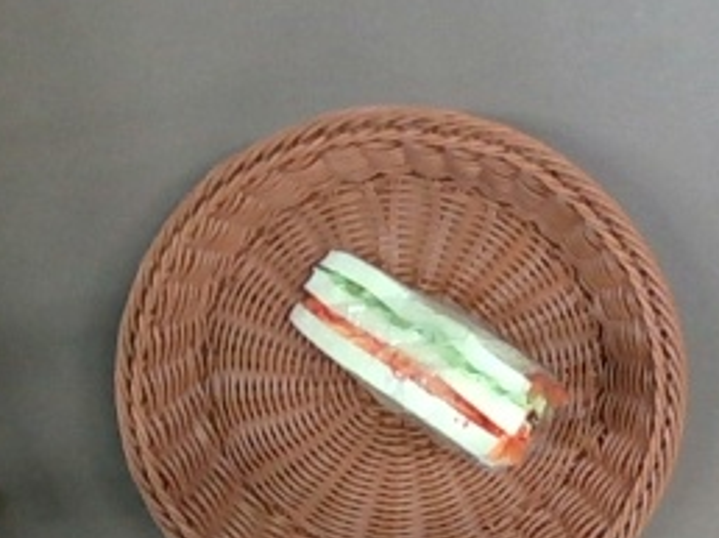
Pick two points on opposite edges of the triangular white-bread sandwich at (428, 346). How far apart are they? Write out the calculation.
Actual span ≈ 5.2 cm
Edges: (392, 401), (452, 311)
Span in the image = √((452 - 392)² + (401 - 311)²) = 108 px
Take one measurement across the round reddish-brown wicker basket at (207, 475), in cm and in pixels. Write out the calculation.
Actual span ≈ 29.3 cm
Edges: (115, 381), (686, 381)
Span in the image = 686 - 115 = 571 px
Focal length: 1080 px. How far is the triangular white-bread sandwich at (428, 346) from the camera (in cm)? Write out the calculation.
Distance from the camera = focal length · actual span / span in the image = 1080 · 5.2 / 108 = 52.0 cm
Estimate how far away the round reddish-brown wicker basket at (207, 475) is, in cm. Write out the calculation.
Distance from the camera = focal length · actual span / span in the image = 1080 · 29.3 / 571 = 55.4 cm
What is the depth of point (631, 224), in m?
0.59
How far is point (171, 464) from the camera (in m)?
0.57
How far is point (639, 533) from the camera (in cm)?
57.4
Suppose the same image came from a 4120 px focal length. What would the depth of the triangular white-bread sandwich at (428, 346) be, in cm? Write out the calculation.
Distance from the camera = focal length · actual span / span in the image = 4120 · 5.2 / 108 = 198.4 cm
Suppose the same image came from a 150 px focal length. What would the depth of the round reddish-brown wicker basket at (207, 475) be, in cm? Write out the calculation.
Distance from the camera = focal length · actual span / span in the image = 150 · 29.3 / 571 = 7.7 cm
